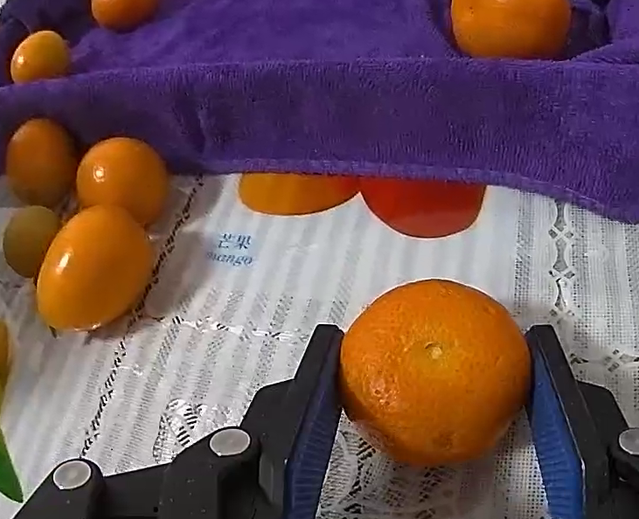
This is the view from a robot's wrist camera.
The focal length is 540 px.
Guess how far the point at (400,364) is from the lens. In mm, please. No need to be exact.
97 mm

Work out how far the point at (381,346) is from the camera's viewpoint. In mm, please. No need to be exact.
101 mm

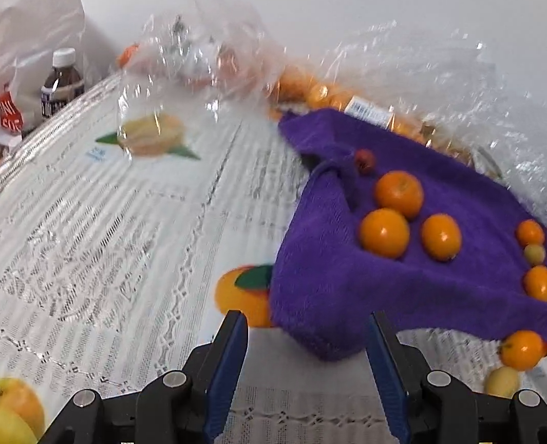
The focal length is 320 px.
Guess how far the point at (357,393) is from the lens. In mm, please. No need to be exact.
132 mm

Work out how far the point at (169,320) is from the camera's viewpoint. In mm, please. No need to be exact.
137 mm

